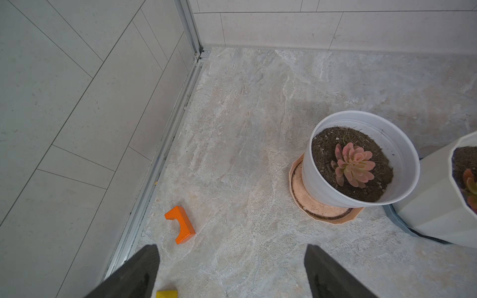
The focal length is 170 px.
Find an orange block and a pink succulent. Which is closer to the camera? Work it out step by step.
Orange block: pixel (178, 214), depth ≈ 31.5 cm
Pink succulent: pixel (353, 166), depth ≈ 24.0 cm
Comparison: 24.0 < 31.5
Closer to the camera: pink succulent
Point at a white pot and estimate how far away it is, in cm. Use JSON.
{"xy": [396, 146], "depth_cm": 23.4}
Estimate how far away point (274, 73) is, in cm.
45.1
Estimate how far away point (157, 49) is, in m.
0.403
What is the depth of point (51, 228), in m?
0.257
